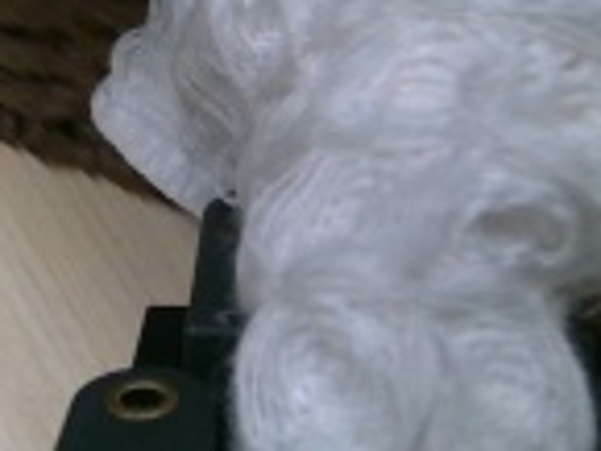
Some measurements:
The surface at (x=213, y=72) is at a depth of 8 centimetres.
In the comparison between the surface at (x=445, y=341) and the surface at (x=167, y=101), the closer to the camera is the surface at (x=445, y=341).
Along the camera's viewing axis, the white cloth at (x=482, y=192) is 7 centimetres out.
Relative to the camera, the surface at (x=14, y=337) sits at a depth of 14 centimetres.
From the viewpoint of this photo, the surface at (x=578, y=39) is 6 centimetres away.
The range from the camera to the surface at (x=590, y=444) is 7 centimetres.
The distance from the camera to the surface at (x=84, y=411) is 7 centimetres.
